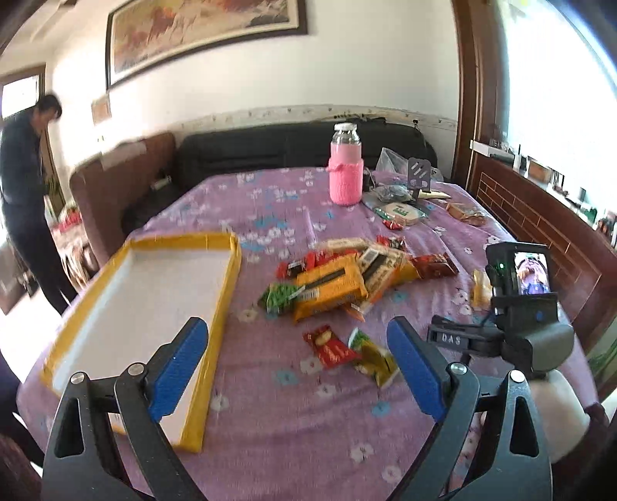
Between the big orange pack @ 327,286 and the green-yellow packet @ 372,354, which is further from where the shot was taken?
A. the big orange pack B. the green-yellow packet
A.
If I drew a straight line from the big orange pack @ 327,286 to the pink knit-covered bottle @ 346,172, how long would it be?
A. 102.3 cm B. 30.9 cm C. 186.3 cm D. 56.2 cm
B.
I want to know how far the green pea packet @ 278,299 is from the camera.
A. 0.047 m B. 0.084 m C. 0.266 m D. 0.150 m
C.
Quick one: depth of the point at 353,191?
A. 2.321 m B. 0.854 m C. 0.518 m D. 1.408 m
C.
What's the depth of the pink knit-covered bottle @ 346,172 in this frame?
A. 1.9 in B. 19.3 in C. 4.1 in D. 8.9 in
B.
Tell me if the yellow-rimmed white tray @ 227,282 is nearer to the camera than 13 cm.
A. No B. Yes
A.
